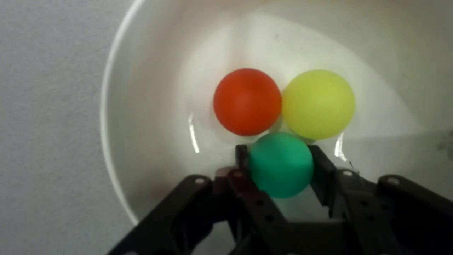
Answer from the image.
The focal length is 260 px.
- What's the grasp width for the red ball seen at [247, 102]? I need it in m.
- 0.040 m
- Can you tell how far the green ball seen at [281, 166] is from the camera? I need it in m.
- 0.141 m
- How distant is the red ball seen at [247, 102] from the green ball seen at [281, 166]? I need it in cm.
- 3.9 cm
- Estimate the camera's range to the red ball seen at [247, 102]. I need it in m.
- 0.144 m
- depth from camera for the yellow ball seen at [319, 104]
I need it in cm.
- 13.8 cm
